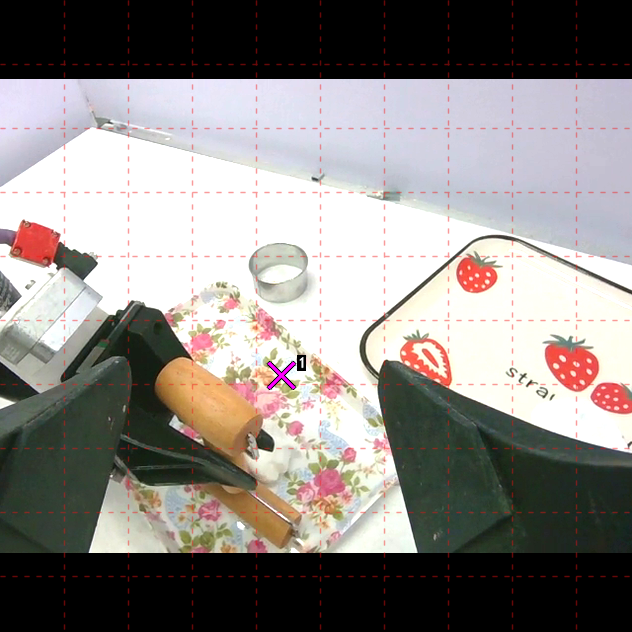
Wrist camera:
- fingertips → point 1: 30 centimeters
